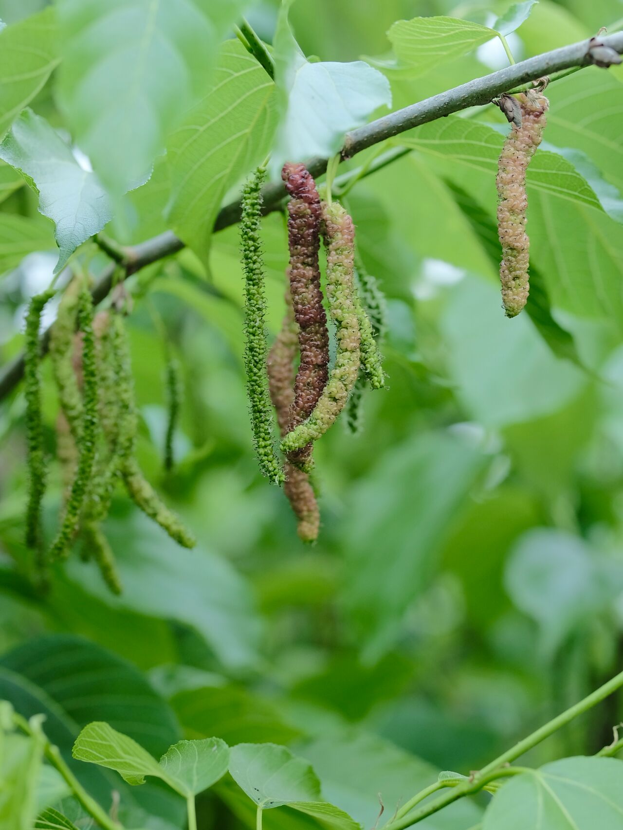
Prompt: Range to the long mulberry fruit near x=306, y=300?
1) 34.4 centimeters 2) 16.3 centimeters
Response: 1

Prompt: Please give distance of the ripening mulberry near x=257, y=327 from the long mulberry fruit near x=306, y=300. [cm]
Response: 1.5 centimeters

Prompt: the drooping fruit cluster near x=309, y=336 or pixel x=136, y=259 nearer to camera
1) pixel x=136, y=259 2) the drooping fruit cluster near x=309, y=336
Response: 2

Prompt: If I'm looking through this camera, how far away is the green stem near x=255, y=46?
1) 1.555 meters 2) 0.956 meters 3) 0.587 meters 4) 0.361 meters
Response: 4

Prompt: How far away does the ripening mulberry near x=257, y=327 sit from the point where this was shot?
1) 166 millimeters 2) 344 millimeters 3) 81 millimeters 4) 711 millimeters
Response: 2

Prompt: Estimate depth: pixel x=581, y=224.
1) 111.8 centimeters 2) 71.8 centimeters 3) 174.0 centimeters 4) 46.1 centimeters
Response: 4

